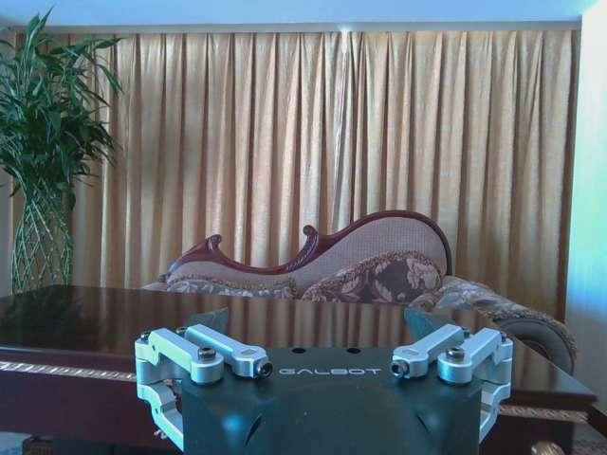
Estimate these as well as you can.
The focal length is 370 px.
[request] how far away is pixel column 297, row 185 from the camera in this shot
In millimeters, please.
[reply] Approx. 2751 mm
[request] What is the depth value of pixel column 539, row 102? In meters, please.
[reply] Approx. 2.579 m
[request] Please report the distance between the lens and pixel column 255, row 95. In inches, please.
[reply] Approx. 107.5 in
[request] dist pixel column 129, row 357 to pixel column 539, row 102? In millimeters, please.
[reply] Approx. 2999 mm
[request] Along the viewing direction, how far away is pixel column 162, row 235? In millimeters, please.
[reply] Approx. 2855 mm
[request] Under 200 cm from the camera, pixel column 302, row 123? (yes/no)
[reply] No
